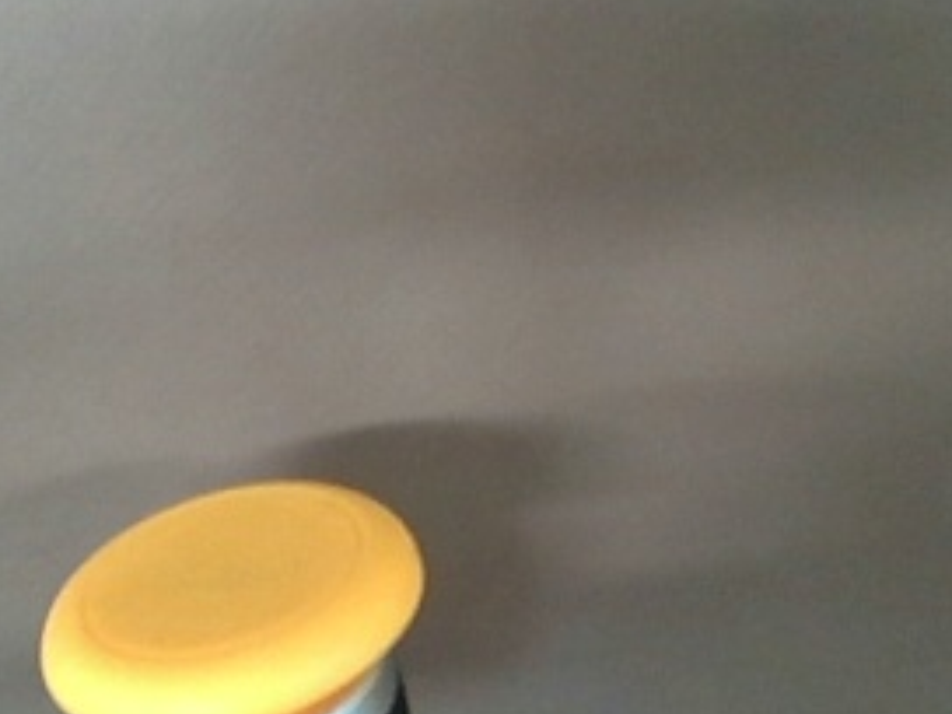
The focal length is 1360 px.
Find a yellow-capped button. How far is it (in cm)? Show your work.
Pixel: (236, 614)
Opposite edges: (50, 614), (414, 614)
Size in the image = 414 - 50 = 364 px
Actual size ≈ 4.1 cm
Distance from the camera = focal length * actual size / size in the image = 1360 * 4.1 / 364 = 15.3 cm
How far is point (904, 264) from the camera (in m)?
0.165
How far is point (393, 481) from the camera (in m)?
0.177
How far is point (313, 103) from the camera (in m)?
0.160
